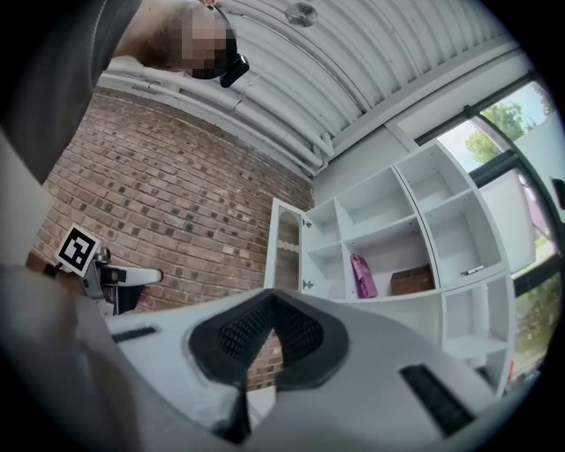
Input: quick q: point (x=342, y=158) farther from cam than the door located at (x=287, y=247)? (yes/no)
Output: yes
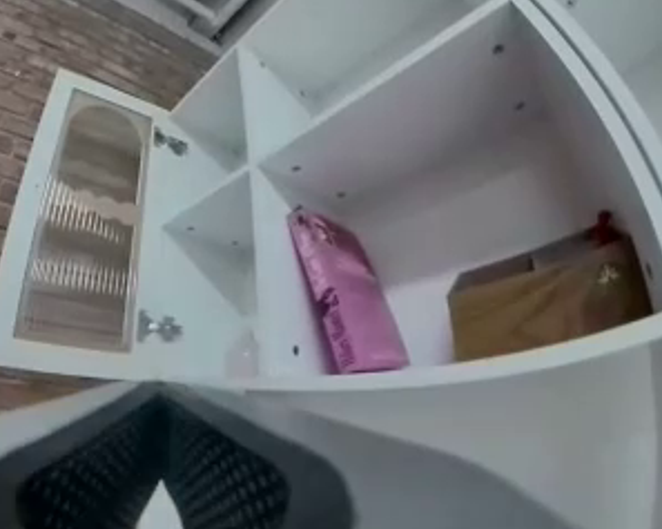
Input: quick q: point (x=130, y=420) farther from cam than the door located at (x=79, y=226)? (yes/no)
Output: no
